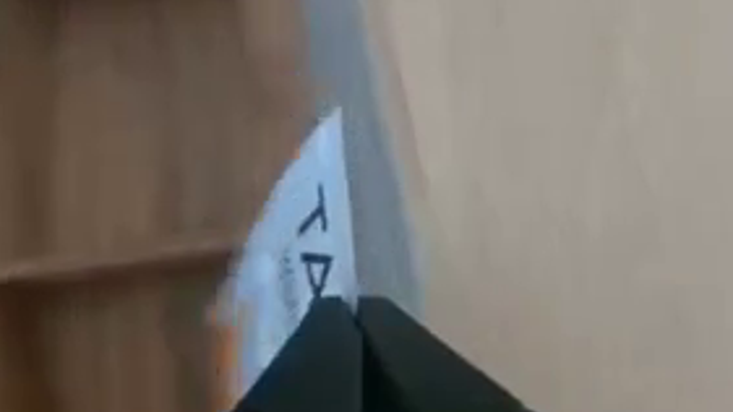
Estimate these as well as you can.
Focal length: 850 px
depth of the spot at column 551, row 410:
0.189 metres.
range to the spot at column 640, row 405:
0.188 metres.
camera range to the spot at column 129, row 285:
0.188 metres.
